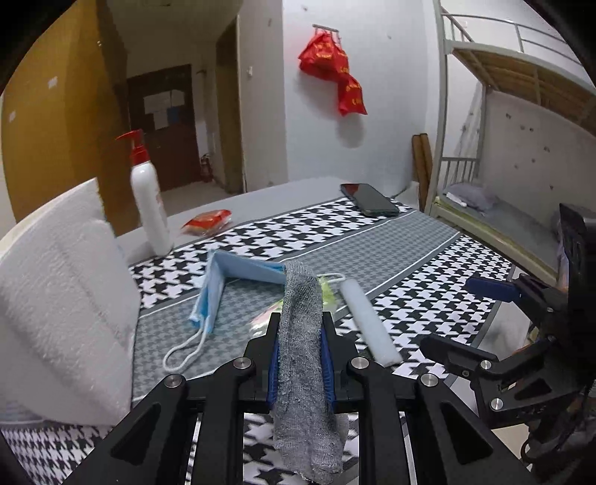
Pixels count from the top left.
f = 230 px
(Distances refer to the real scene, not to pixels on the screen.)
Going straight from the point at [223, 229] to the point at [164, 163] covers 3567 mm.
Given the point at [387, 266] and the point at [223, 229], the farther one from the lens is the point at [223, 229].
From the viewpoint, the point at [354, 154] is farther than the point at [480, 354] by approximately 1445 mm.
